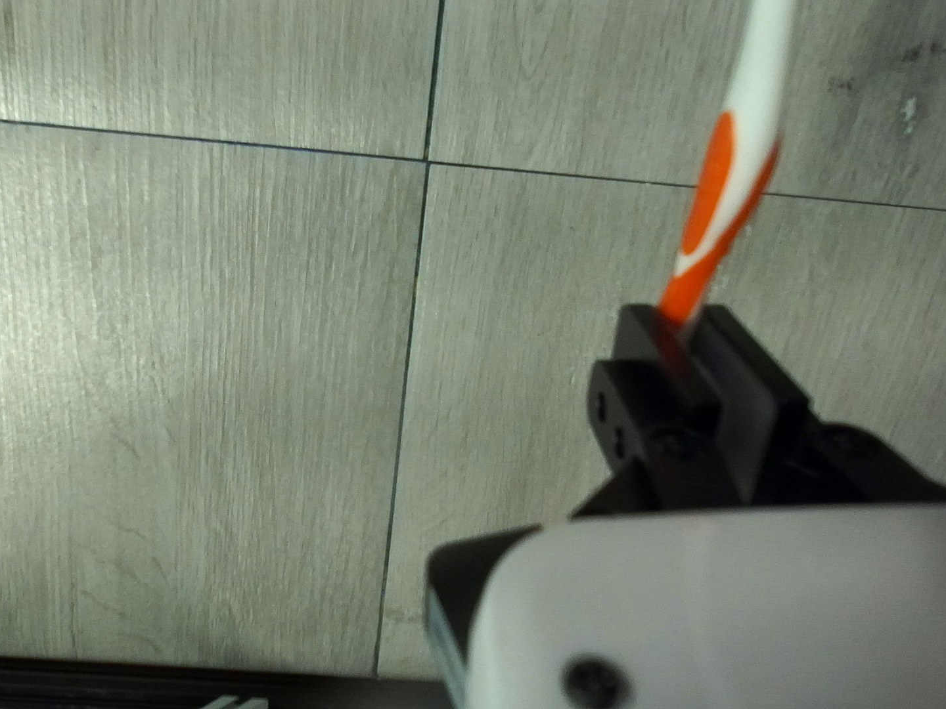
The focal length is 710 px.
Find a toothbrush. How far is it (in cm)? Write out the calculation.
Pixel: (743, 144)
Edges: (705, 157), (770, 177)
Span in the image = sqrt((770 - 705)**2 + (177 - 157)**2) = 68 px
True span ~ 1.1 cm
Distance from the camera = focal length * true span / span in the image = 710 * 1.1 / 68 = 11.5 cm
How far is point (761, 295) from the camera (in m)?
0.349
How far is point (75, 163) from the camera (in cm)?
32.0
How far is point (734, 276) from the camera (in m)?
0.345
